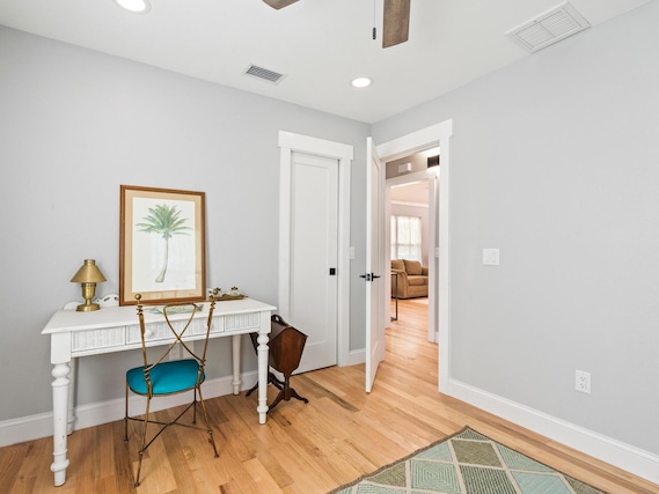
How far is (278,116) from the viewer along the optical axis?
3141 millimetres

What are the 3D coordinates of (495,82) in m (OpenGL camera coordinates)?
(1.20, 1.20, -2.67)

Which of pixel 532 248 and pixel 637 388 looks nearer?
pixel 637 388

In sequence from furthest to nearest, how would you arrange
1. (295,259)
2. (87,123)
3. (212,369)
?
(295,259), (212,369), (87,123)

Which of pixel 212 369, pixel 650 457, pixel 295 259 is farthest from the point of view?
pixel 295 259

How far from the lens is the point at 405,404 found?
9.00 feet

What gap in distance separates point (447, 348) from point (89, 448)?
8.38 feet

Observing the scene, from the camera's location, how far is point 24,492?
1.66 meters

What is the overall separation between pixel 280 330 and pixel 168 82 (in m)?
2.00

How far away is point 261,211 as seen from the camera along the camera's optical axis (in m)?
3.03

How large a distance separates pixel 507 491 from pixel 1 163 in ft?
10.8

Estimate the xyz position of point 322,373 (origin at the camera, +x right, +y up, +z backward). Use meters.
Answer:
(-0.07, -1.19, -3.37)

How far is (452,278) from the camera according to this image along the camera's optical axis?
9.65 ft

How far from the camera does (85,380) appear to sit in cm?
229

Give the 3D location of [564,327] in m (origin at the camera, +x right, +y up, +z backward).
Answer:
(1.45, -0.50, -2.29)

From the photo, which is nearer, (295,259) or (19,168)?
(19,168)

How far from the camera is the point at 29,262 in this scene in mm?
2118

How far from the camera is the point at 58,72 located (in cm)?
221

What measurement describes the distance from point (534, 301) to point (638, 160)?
98 cm

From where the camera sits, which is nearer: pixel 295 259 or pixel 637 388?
pixel 637 388

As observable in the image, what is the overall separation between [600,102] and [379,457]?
2.40m

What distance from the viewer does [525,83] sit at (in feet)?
8.19

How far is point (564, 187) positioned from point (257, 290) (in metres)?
2.30
